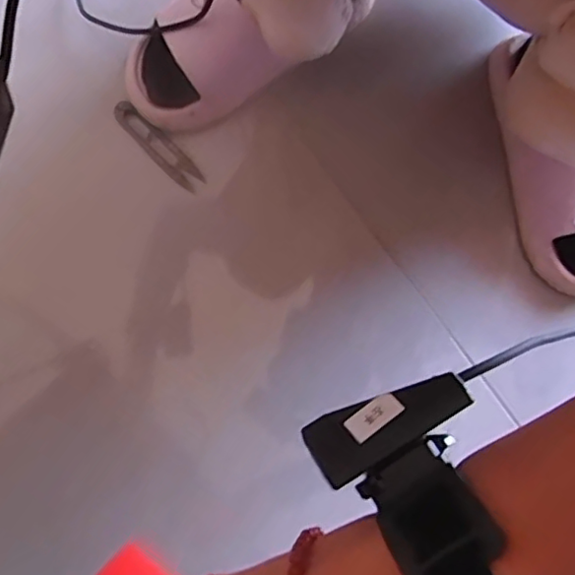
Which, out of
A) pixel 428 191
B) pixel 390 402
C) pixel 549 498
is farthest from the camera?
pixel 428 191

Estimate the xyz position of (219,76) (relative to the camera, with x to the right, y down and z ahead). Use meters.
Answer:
(-0.057, -0.176, 0.511)

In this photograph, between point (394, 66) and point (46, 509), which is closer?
point (394, 66)

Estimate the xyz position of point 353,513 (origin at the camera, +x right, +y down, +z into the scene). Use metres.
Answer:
(0.067, 0.227, 0.612)

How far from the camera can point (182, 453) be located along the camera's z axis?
0.743 metres

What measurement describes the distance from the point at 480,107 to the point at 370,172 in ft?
0.377

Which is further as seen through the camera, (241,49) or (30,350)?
(30,350)

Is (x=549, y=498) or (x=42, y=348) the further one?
(x=42, y=348)

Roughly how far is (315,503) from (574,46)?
49.1cm

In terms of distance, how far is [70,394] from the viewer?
2.566ft

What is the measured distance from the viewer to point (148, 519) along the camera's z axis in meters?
0.692

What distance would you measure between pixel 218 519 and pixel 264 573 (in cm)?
44.8

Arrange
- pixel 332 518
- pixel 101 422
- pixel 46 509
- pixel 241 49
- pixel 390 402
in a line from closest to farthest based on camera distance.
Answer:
pixel 390 402 < pixel 241 49 < pixel 332 518 < pixel 46 509 < pixel 101 422

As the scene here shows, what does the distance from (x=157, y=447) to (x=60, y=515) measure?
5.03 inches

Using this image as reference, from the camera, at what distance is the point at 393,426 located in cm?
24.9

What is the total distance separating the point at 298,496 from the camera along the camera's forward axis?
661mm

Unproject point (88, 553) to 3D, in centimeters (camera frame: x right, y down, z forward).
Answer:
(-21.3, 28.5, 65.7)

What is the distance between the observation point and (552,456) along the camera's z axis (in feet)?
0.683

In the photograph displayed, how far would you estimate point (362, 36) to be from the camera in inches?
23.35

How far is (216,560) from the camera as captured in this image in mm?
637

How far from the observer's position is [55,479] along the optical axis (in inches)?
28.16

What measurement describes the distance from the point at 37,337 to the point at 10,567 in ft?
0.907

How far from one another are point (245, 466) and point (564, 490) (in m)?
0.553
